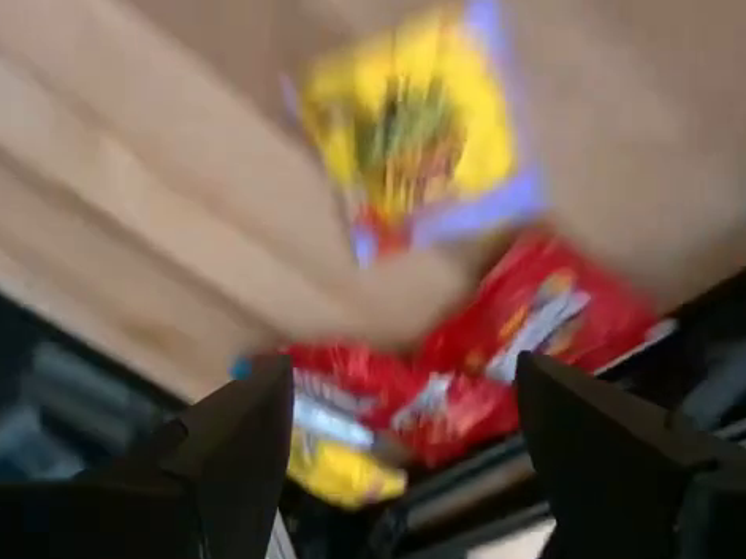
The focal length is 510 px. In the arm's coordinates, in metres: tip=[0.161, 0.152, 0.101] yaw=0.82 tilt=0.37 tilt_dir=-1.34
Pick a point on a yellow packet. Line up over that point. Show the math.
Yellow packet: at (411, 135)
Spot straight below the gripper: (451, 165)
Offset right in the picture ≈ -0.016 m
Offset up in the picture ≈ 0.011 m
Picture right, in the arm's axes = (cos(yaw), sin(yaw)) = (cos(0.82), sin(0.82)) = (0.682, 0.731)
Picture up, in the arm's axes = (-sin(yaw), cos(yaw)) = (-0.731, 0.682)
Move = offset right × picture right + offset up × picture up = -0.016 × (0.682, 0.731) + 0.011 × (-0.731, 0.682) = (-0.019, -0.004) m
Target = tip + move = (0.161, 0.152) + (-0.019, -0.004) = (0.142, 0.148) m
Distance to move = √((-0.019)² + (-0.004)²) = 0.019 m
Already lined up (within 0.02 m)? 0.019 < 0.02, so yes
